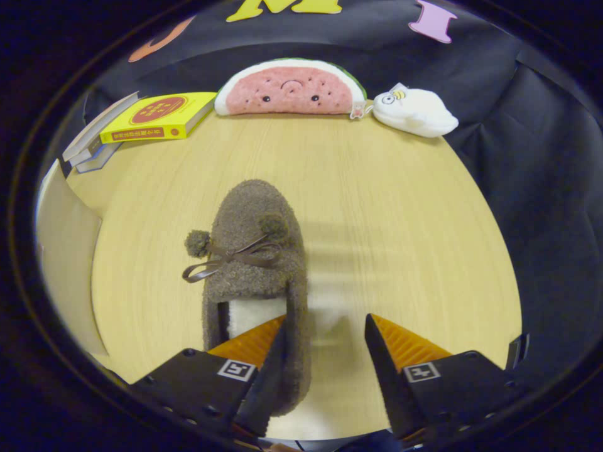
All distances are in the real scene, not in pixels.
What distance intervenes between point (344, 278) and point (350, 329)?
58 mm

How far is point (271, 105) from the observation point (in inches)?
12.39

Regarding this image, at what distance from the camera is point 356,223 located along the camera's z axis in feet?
0.73

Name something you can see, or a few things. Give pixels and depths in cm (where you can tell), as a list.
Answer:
- fuzzy brown slipper [257,275]
- white plush [414,112]: 28.9 cm
- wooden tabletop [396,220]: 23.3 cm
- watermelon plush [289,89]: 28.7 cm

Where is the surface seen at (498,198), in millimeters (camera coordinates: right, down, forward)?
(761, -138, 502)

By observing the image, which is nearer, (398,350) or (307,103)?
(398,350)

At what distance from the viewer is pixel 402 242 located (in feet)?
0.71

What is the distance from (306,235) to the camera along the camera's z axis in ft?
0.67

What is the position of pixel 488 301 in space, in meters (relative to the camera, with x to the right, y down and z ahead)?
(0.269, 0.131, 0.180)

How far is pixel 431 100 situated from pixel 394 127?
0.12m

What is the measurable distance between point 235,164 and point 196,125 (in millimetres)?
191

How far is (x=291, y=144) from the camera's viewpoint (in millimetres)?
291

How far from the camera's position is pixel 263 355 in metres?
0.08

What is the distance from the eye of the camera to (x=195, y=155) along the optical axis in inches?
10.59

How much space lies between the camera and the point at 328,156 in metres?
0.28

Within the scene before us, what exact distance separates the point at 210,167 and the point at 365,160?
0.23 metres

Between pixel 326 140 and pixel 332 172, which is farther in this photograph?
pixel 326 140
